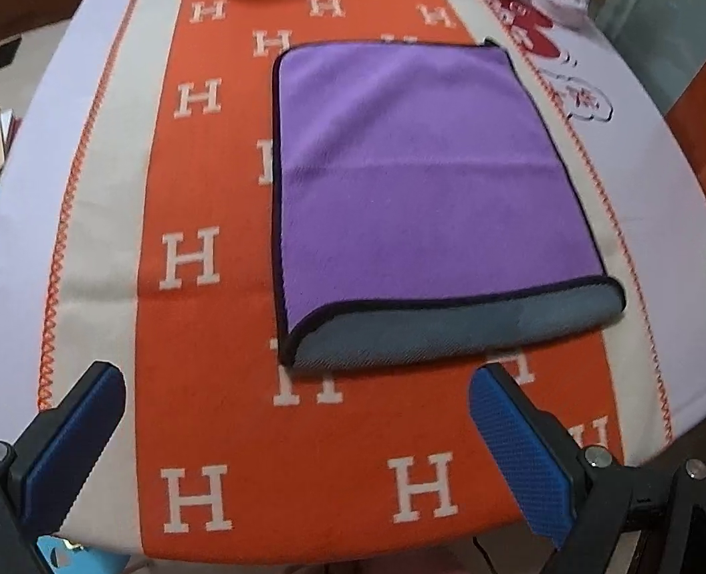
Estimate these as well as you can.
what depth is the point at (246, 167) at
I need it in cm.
33
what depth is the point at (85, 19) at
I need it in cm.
39
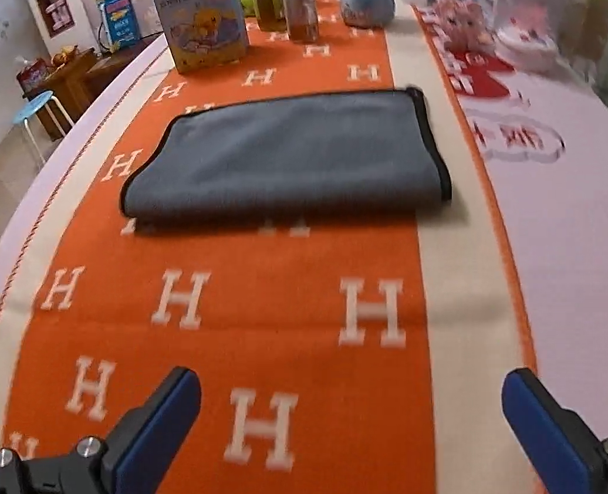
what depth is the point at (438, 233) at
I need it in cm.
27
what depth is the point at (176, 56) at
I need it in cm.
52
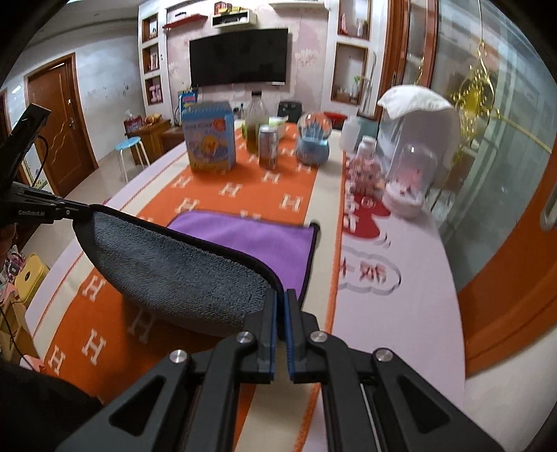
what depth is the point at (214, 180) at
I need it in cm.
52
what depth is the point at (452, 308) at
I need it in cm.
28
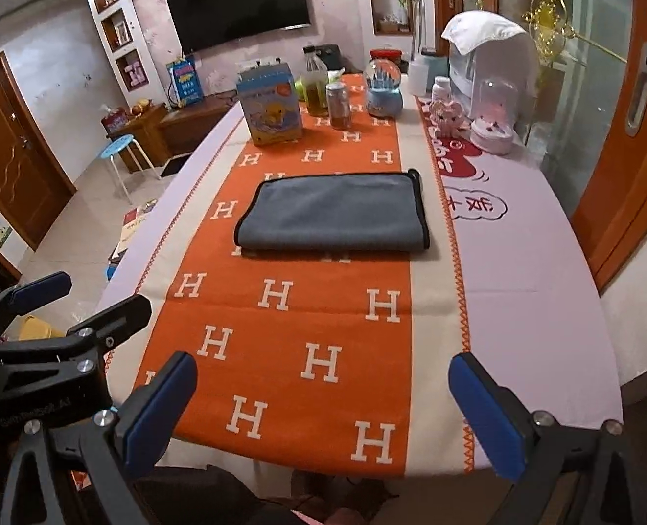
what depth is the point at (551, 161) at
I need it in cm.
69
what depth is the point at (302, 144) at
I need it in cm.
67
